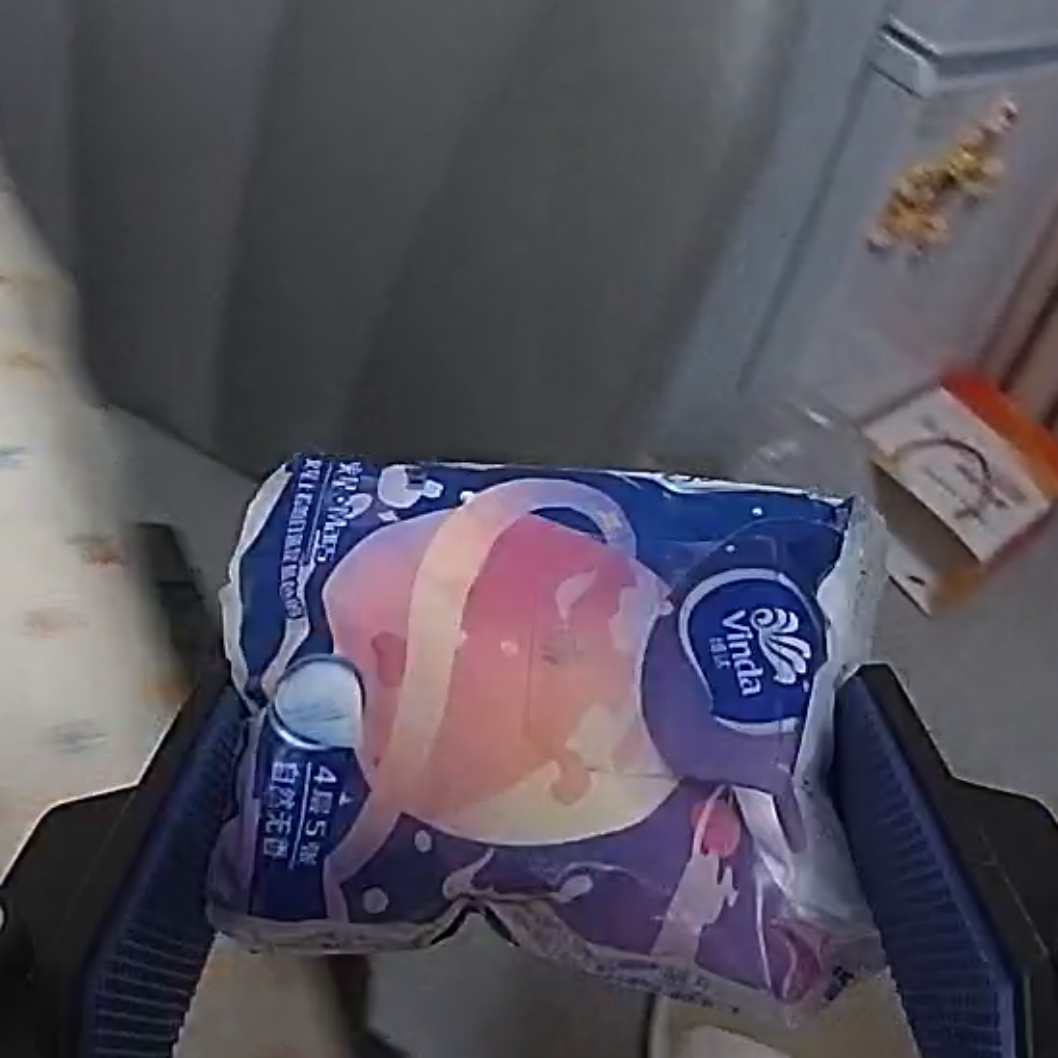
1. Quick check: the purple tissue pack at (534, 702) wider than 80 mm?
No.
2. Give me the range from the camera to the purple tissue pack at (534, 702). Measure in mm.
~105 mm.
